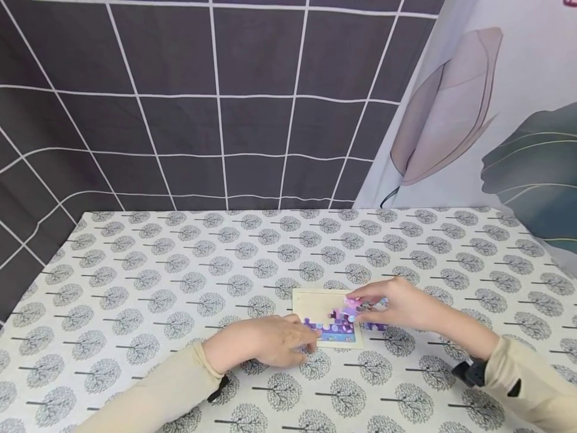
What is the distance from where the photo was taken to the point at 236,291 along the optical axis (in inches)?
20.26

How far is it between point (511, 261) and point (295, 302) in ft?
1.443

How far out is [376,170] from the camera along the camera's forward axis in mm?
608

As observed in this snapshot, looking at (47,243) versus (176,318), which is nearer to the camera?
(176,318)

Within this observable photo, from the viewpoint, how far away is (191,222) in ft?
2.067

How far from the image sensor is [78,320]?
1.469 ft

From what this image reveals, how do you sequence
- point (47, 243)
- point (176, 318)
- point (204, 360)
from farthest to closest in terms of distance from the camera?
point (47, 243), point (176, 318), point (204, 360)

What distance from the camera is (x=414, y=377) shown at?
1.404 feet

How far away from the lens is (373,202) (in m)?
0.677

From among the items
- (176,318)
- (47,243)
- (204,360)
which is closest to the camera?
(204,360)

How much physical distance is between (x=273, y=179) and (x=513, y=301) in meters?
0.501

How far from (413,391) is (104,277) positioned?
0.554 meters

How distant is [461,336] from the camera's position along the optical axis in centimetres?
36.3

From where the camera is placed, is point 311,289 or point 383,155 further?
point 383,155

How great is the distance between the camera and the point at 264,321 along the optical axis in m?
0.368

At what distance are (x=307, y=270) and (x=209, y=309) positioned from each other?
0.200 metres

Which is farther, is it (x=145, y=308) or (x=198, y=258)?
(x=198, y=258)

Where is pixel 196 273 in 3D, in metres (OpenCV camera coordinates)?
(-0.180, 0.123, 0.537)

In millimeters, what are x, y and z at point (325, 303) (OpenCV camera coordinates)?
(64, 171, 509)

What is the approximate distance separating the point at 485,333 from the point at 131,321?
511 mm

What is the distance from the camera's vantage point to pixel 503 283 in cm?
56.0

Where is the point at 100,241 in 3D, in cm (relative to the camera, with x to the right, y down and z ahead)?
(-39.9, 6.0, 56.7)

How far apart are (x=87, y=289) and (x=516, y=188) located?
0.903m
